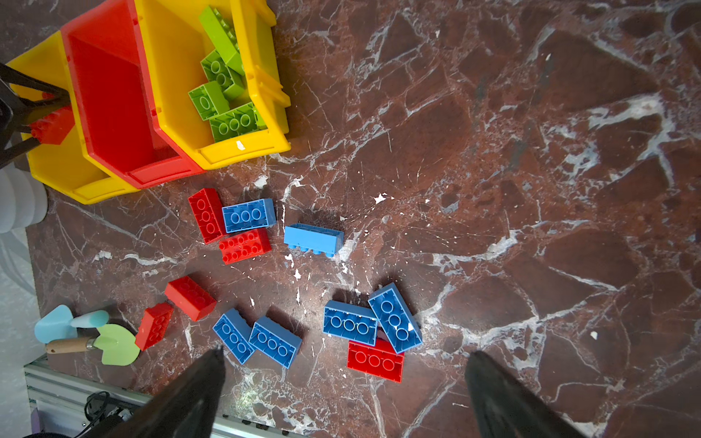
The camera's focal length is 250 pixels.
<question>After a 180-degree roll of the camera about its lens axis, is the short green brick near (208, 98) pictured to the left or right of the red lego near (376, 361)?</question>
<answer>Right</answer>
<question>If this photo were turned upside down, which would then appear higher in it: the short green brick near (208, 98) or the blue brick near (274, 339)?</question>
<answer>The blue brick</answer>
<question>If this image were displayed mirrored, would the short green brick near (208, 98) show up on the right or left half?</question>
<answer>Right</answer>
